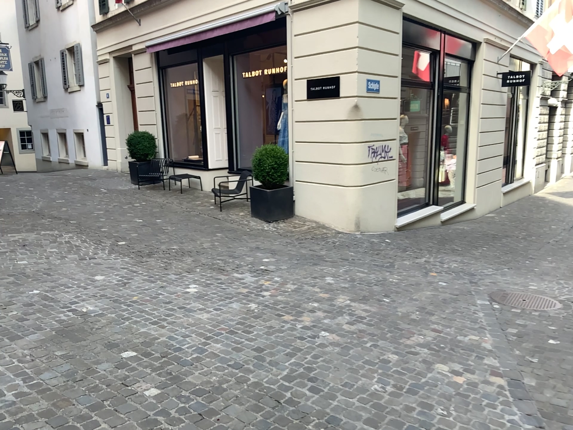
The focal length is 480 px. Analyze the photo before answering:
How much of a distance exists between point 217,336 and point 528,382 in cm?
220

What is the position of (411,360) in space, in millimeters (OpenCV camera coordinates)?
(938, 1047, 3449)

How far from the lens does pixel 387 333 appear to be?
396 centimetres

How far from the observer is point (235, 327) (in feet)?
12.7

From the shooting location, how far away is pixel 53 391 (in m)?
2.71

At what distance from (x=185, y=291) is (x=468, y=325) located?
268 cm

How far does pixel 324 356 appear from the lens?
3.43 meters

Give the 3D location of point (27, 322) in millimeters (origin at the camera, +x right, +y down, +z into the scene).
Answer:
(-1974, 830, 3707)

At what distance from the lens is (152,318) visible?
3984 millimetres

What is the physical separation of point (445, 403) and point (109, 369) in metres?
2.08

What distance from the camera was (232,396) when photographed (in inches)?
110

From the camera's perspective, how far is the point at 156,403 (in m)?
2.67

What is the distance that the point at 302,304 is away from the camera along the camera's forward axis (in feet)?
14.9

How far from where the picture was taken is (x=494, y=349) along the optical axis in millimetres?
3752

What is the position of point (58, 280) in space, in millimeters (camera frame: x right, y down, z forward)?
(-2269, 657, 4859)
